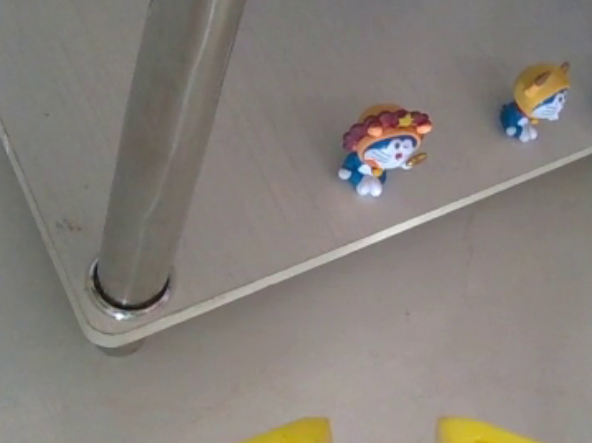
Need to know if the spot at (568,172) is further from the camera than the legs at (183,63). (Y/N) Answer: Y
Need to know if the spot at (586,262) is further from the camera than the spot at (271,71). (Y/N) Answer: Y
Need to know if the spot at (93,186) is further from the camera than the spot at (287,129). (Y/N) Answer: N
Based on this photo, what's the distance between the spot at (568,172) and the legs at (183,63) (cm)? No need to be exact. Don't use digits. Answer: thirty-eight centimetres
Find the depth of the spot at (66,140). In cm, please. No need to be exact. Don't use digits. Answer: twenty-seven centimetres
